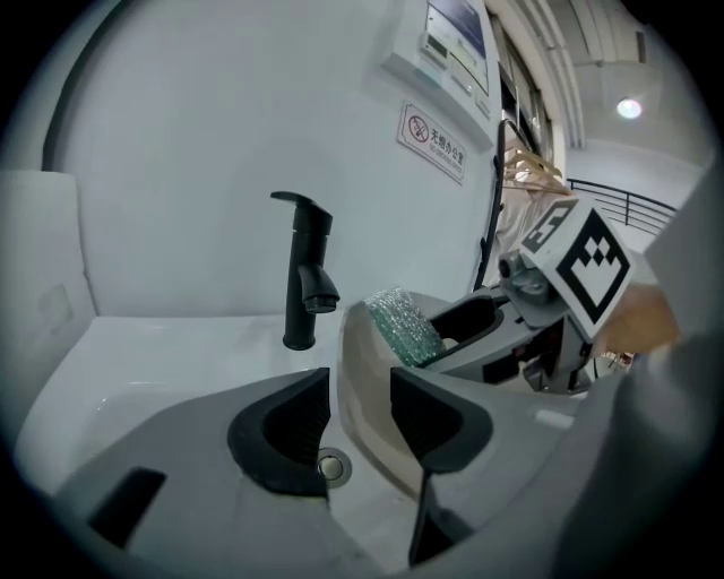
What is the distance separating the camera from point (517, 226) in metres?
0.659

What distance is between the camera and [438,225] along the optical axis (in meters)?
0.411

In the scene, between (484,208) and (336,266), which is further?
(484,208)

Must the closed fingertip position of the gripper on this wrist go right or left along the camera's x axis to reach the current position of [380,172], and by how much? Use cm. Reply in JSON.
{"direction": "right", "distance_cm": 2.9}

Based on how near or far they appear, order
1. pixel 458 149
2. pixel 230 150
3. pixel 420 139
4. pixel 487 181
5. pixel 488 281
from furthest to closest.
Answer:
pixel 488 281
pixel 487 181
pixel 458 149
pixel 420 139
pixel 230 150

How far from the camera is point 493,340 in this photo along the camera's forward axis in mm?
98

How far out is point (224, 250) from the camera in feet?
0.719

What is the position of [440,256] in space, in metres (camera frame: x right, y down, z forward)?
(0.219, -0.083, 0.448)

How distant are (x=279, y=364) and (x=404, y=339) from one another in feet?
0.526

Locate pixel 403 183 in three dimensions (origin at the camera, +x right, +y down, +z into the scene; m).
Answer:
(0.088, -0.220, 0.330)

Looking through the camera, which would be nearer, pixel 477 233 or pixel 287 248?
pixel 287 248

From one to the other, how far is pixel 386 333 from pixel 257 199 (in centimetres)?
26.2

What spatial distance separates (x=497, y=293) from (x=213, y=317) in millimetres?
402

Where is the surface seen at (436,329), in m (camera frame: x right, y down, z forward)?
(0.087, 0.052, 0.188)

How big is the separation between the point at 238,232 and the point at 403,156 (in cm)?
35.0

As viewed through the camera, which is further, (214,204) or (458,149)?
(458,149)

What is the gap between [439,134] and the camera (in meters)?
0.326

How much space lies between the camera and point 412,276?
1.378 feet

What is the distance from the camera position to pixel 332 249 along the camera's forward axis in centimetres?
30.6

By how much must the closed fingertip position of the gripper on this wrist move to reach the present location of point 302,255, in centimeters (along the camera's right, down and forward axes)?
(-7.2, -8.7, 6.6)

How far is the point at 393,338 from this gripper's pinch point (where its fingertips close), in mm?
30

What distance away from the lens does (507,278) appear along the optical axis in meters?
0.128

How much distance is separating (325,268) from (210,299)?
20.7cm

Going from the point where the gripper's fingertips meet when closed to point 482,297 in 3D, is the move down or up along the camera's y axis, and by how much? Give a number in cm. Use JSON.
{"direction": "up", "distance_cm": 4.1}

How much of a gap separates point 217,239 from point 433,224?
454 millimetres

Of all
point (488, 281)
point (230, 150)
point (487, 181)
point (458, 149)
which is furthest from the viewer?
point (488, 281)

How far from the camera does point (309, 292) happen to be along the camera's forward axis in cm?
12.1
